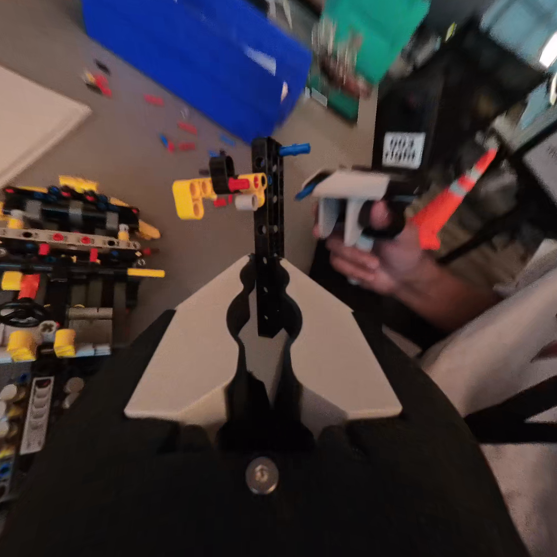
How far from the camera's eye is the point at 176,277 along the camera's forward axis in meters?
0.244

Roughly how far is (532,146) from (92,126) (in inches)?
31.12

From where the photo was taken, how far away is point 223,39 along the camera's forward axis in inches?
13.03

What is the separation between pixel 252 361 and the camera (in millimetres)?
236

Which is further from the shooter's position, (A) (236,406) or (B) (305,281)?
(B) (305,281)

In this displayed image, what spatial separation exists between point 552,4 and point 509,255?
480.3 centimetres

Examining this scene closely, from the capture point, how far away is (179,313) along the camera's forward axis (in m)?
0.092

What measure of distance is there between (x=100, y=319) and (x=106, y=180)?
0.157 m

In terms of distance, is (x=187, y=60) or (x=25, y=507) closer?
(x=25, y=507)

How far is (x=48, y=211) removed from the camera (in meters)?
0.194

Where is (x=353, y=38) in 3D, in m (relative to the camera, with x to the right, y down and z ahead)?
(0.251, -0.818, 0.968)

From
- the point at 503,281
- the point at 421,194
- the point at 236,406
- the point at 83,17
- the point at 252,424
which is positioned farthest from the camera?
the point at 503,281

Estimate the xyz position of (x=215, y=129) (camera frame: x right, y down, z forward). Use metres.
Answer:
(-0.093, -0.218, 0.405)

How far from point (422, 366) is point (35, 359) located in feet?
1.082

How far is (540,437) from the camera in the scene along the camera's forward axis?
20.7 cm

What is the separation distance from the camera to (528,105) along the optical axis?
4242 mm

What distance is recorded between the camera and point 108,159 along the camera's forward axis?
0.277m
